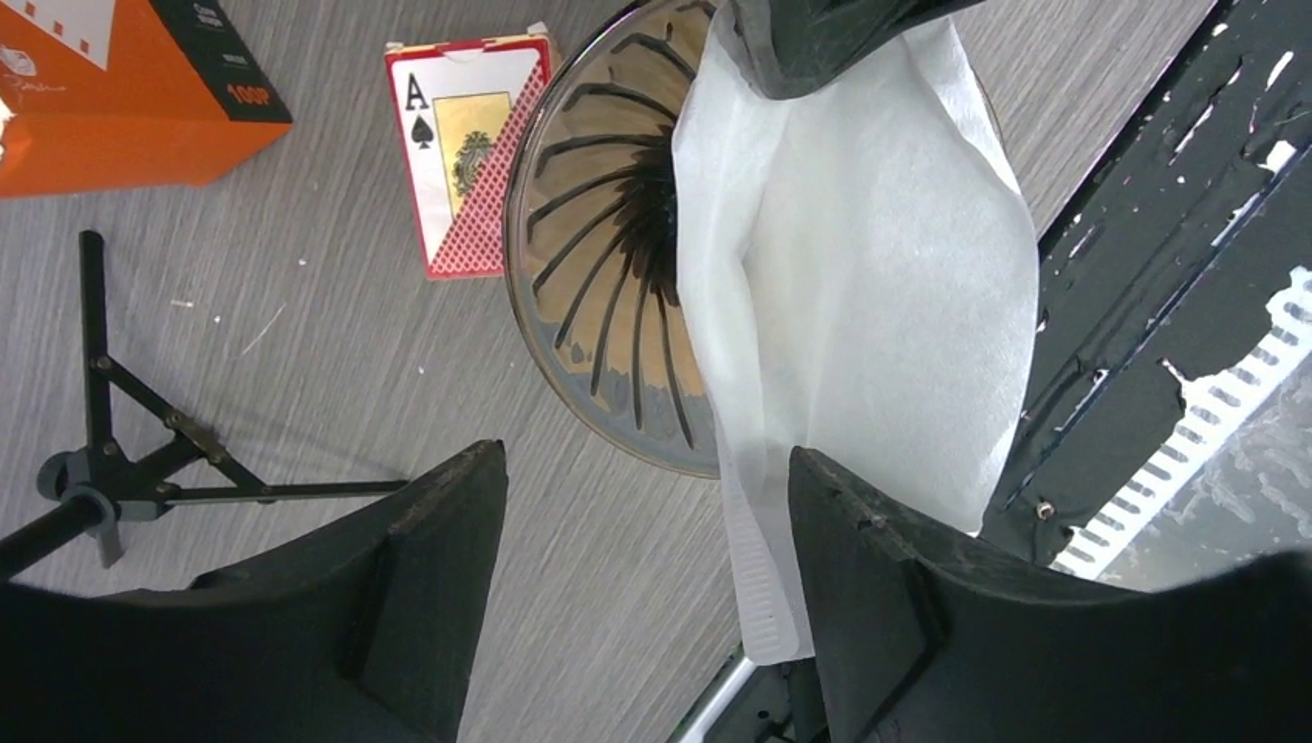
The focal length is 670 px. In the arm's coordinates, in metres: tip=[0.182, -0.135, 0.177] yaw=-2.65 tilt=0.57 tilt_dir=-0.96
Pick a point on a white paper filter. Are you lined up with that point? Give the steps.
White paper filter: at (859, 256)
Going straight down, the gripper lands at: (647, 440)
Gap right in the picture ≈ 0.043 m
Gap up in the picture ≈ 0.045 m
Picture right, in the arm's axes = (cos(yaw), sin(yaw)) = (cos(-2.65), sin(-2.65)) = (-0.882, -0.472)
Picture up, in the arm's axes = (-sin(yaw), cos(yaw)) = (0.472, -0.882)
Move = gap right * picture right + gap up * picture up = 0.043 * (-0.882, -0.472) + 0.045 * (0.472, -0.882) = (-0.017, -0.060) m
Target = tip + move = (0.182, -0.135) + (-0.017, -0.060) = (0.165, -0.195) m
Distance to move = sqrt((-0.017)^2 + (-0.060)^2) = 0.062 m
Lined up (within 0.02 m)? 0.062 >= 0.02, so no
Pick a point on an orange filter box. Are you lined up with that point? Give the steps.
Orange filter box: at (138, 96)
Going straight down, the gripper lands at: (647, 440)
Gap right in the picture ≈ -0.166 m
Gap up in the picture ≈ 0.082 m
Picture right, in the arm's axes = (cos(yaw), sin(yaw)) = (cos(-2.65), sin(-2.65)) = (-0.882, -0.472)
Picture up, in the arm's axes = (-sin(yaw), cos(yaw)) = (0.472, -0.882)
Move = gap right * picture right + gap up * picture up = -0.166 * (-0.882, -0.472) + 0.082 * (0.472, -0.882) = (0.185, 0.006) m
Target = tip + move = (0.182, -0.135) + (0.185, 0.006) = (0.367, -0.129) m
Distance to move = sqrt(0.185^2 + 0.006^2) = 0.185 m
Lined up (within 0.02 m)? 0.185 >= 0.02, so no
